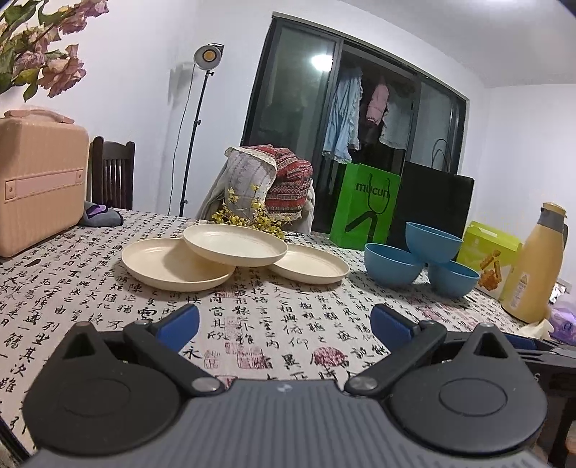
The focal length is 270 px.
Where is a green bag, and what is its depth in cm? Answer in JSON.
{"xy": [367, 200], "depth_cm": 85.0}
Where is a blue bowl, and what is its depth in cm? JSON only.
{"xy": [392, 267], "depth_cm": 54.4}
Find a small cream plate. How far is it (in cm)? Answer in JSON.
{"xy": [162, 264], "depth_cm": 45.8}
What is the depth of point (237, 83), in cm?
193.2
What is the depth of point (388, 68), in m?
2.38
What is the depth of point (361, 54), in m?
2.26
